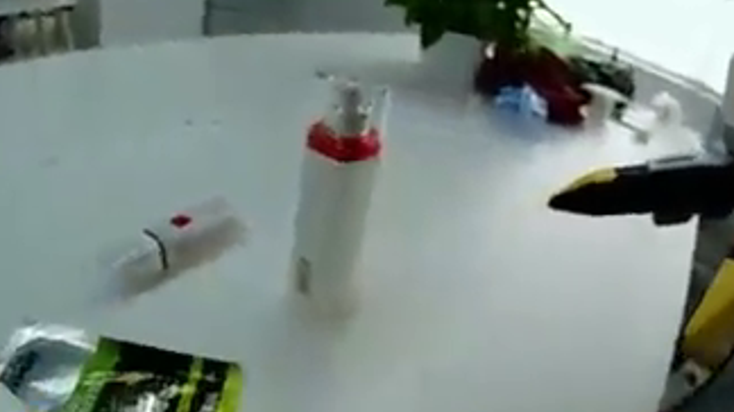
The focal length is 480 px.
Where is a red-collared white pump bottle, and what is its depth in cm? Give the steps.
Location: (334, 189)
Opposite edges: (300, 187), (368, 201)
Apparent size = sqrt((368 - 300)^2 + (201 - 187)^2) = 69 px
Real size: about 4.3 cm
Depth = focal length * real size / apparent size = 480 * 4.3 / 69 = 29.9 cm
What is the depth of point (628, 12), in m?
1.784
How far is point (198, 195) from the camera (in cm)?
44.6
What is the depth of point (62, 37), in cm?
239.4
